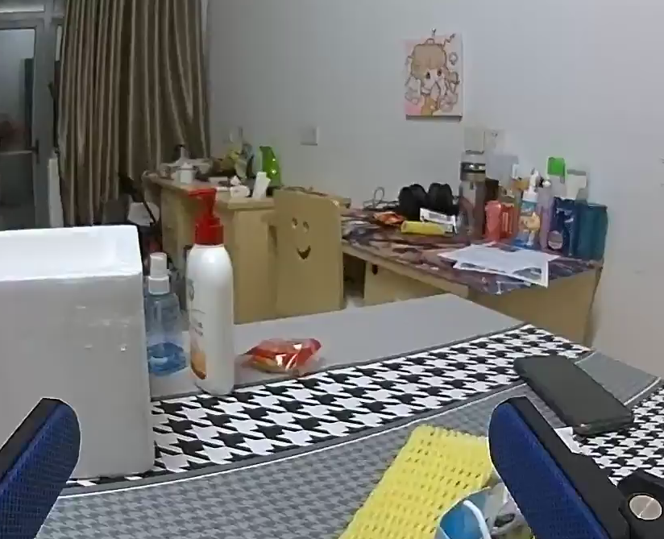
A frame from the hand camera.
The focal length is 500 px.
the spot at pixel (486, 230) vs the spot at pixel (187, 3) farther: the spot at pixel (187, 3)
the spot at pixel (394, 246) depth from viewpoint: 1.21 meters
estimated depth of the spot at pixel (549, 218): 1.26 meters
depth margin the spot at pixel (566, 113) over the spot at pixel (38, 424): 1.16 meters
